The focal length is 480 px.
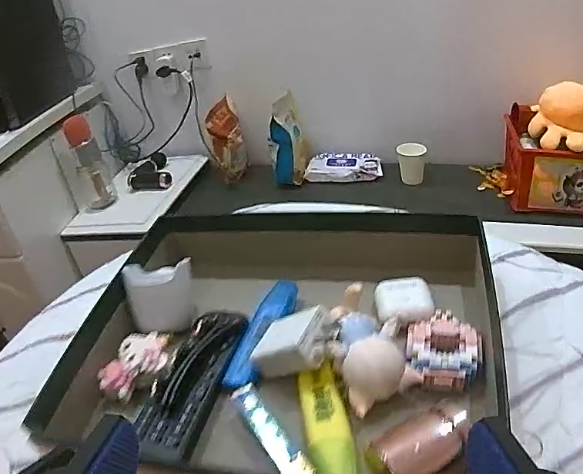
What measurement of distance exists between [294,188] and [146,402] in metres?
0.940

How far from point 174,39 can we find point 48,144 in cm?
43.8

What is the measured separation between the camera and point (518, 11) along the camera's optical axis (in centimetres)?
96.0

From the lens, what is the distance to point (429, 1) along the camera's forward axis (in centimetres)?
101.2

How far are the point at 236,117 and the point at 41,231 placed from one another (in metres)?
0.601

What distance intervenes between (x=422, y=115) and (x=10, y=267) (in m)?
1.124

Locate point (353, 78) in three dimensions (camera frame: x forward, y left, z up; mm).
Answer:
(1169, -155, 410)

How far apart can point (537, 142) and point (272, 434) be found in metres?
0.961

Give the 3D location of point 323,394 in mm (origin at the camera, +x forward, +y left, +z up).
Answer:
(282, -20, -97)

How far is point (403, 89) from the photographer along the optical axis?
115.1cm

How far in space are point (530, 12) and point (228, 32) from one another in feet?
2.499

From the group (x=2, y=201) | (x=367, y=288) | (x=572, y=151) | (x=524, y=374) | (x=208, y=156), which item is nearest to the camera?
(x=524, y=374)

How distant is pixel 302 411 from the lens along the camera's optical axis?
0.911ft

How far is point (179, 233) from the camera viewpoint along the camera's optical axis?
426 mm

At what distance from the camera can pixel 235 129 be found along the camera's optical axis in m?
1.255

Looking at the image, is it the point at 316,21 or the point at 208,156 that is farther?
the point at 208,156

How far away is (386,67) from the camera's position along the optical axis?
113.1 cm

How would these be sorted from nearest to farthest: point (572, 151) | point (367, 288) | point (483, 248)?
point (483, 248)
point (367, 288)
point (572, 151)

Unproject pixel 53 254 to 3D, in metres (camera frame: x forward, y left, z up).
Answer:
(1.142, 0.625, -0.032)

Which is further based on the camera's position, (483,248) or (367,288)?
(367,288)

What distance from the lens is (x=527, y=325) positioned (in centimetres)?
31.9

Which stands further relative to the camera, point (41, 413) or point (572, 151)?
point (572, 151)

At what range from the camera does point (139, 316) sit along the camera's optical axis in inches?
13.99
